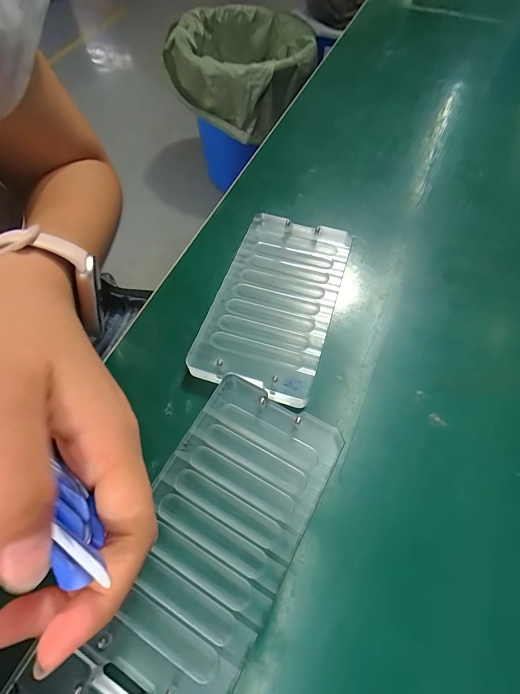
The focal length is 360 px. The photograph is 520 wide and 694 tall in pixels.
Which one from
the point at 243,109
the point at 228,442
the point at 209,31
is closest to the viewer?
the point at 228,442

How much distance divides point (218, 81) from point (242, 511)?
1.08 metres

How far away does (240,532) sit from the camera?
151 millimetres

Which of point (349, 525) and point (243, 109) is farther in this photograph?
point (243, 109)

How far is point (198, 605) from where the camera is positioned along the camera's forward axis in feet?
0.46

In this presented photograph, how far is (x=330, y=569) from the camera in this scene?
0.507 feet

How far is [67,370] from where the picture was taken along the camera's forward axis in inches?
4.80

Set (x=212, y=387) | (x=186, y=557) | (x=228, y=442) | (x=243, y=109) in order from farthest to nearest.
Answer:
(x=243, y=109)
(x=212, y=387)
(x=228, y=442)
(x=186, y=557)

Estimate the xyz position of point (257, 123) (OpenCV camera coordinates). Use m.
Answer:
(-0.007, -0.627, 1.001)

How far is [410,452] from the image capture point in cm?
17.8

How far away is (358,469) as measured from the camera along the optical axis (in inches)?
6.83

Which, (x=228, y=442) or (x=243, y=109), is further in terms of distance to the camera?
(x=243, y=109)

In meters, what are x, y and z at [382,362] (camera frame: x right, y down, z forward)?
(0.069, 0.009, 0.201)

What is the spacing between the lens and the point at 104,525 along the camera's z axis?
0.12m

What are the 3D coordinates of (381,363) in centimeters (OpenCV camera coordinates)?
(6.9, 0.9, 20.1)

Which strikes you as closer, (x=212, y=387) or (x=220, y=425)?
(x=220, y=425)

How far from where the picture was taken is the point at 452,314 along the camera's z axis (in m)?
0.22

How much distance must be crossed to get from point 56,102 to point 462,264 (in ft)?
0.94

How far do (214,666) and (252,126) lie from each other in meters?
1.14

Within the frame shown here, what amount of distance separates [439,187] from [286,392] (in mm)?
217

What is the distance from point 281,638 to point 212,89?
1133 millimetres

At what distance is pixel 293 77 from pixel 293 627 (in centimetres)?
113.2

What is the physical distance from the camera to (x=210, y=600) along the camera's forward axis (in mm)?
139
